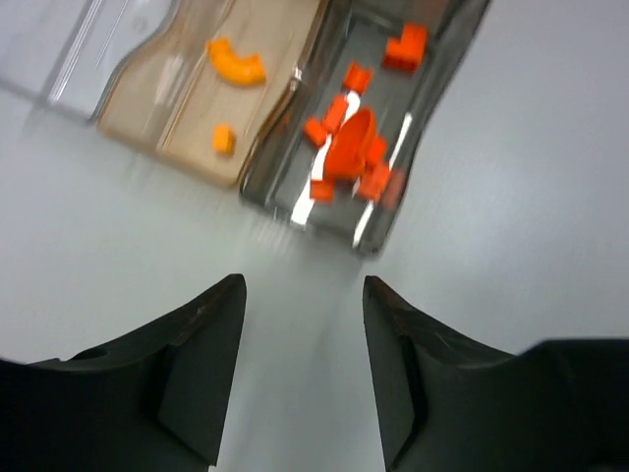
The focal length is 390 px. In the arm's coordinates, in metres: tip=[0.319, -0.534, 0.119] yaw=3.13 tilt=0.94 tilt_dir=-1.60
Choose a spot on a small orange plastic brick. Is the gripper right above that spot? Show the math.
Small orange plastic brick: pixel (357, 81)
Where the gripper would land: (305, 273)
Offset right in the image: about 0.036 m
Offset up in the image: about 0.126 m
Image right, in the arm's axes = (cos(yaw), sin(yaw)) = (cos(3.13), sin(3.13)) = (-1.000, 0.012)
Image up, in the arm's axes = (-sin(yaw), cos(yaw)) = (-0.012, -1.000)
Move = offset right * image right + offset up * image up = 0.036 * (-1.000, 0.012) + 0.126 * (-0.012, -1.000) = (-0.038, -0.126) m
Goal = tip + move = (0.319, -0.534) + (-0.038, -0.126) = (0.281, -0.660) m
Length of the move = sqrt((-0.038)^2 + (-0.126)^2) = 0.132 m
Lined up (within 0.02 m)? 0.132 >= 0.02, so no
